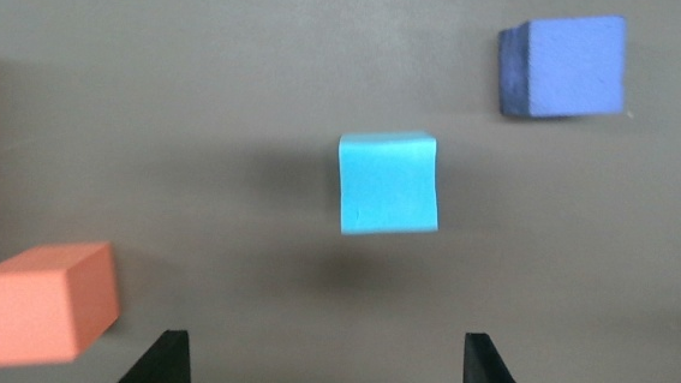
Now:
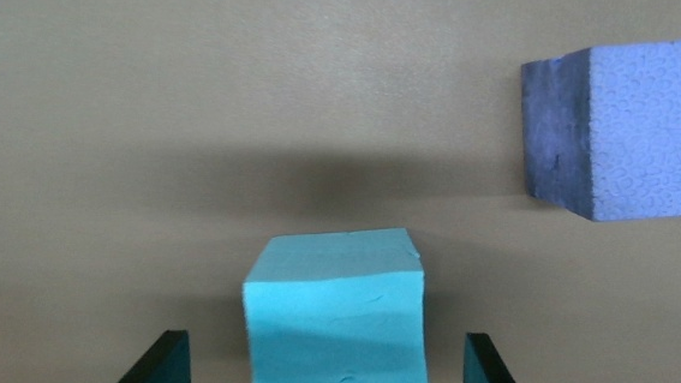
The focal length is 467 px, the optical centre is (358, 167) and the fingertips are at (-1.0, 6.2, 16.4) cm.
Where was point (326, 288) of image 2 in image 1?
[382, 148]
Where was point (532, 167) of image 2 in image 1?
[503, 94]
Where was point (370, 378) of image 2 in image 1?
[405, 200]
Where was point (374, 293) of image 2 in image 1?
[409, 152]
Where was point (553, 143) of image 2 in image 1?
[513, 77]
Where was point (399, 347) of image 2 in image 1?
[421, 183]
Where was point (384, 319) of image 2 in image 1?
[414, 167]
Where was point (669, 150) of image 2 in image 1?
[571, 77]
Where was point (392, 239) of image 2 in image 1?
[418, 133]
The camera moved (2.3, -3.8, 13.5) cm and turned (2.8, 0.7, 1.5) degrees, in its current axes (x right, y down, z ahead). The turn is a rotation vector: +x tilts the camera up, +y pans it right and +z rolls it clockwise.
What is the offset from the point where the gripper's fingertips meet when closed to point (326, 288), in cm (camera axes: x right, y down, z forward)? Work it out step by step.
In image 1: (382, 148)
Lens distortion: small
With the camera's turn undone = (382, 148) rotated by (-2.8, -0.7, -1.5) degrees = (376, 170)
Shift in y = 170 - 288 = -118 px
Pixels from centre = 170 - 167 = 3 px
Depth = (focal length × move down - pixels from centre × move ahead) / shift = (467 × (-3.8) - 3 × 13.5) / (-118) = (-1774.6 - 40.5) / (-118) = -1815.1 / (-118) = 15.4 cm
Right of the camera = (x - centre x) × depth / focal length = (326 - 358) × 15.4 / 467 = -1.1 cm
Down from the camera = (y - centre y) × depth / focal length = (288 - 167) × 15.4 / 467 = 4.0 cm
From the fingertips = (right, down, depth) - fingertips = (-1.1, 4.0, 15.4) - (-1.0, 6.2, 16.4) = (-0.1, -2.2, -1.0) cm
Would closing now pinch that exact spot? no
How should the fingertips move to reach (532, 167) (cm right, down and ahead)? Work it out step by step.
In image 1: (503, 94)
Lens distortion: small
With the camera's turn undone = (503, 94) rotated by (-2.8, -0.7, -1.5) degrees = (494, 114)
Shift in y = 114 - 167 = -53 px
Pixels from centre = 114 - 167 = -53 px
Depth = (focal length × move down - pixels from centre × move ahead) / shift = (467 × (-3.8) - (-53) × 13.5) / (-53) = (-1774.6 - (-715.5)) / (-53) = -1059.1 / (-53) = 20.0 cm
Right of the camera = (x - centre x) × depth / focal length = (532 - 358) × 20.0 / 467 = 7.5 cm
Down from the camera = (y - centre y) × depth / focal length = (167 - 167) × 20.0 / 467 = 0.0 cm
From the fingertips = (right, down, depth) - fingertips = (7.5, 0.0, 20.0) - (-1.0, 6.2, 16.4) = (8.5, -6.2, 3.6) cm
Would closing now pinch that exact spot? no
